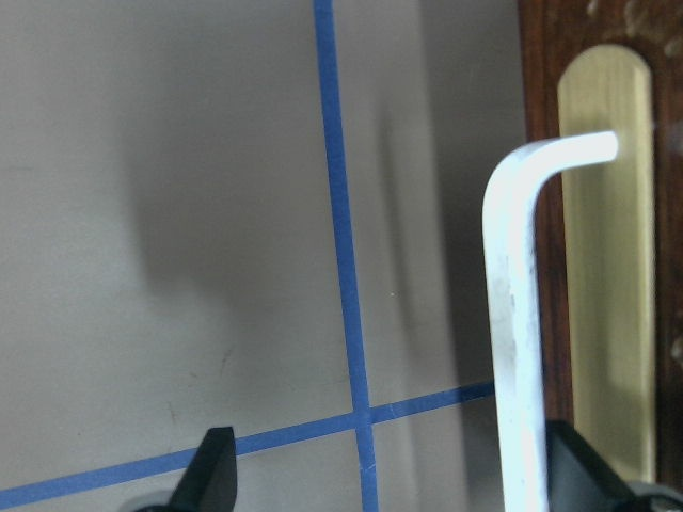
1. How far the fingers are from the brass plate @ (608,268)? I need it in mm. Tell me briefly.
The brass plate @ (608,268) sits 87 mm from the gripper's fingertips.
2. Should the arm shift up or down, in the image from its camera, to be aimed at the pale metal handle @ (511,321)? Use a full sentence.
To be aimed dead at the pale metal handle @ (511,321), I should move in my camera view up.
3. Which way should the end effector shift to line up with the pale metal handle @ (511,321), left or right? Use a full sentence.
Relative to my fingers, the pale metal handle @ (511,321) is on my right.
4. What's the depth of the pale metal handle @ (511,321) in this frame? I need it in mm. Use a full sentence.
From the lens, the pale metal handle @ (511,321) is about 137 mm away.
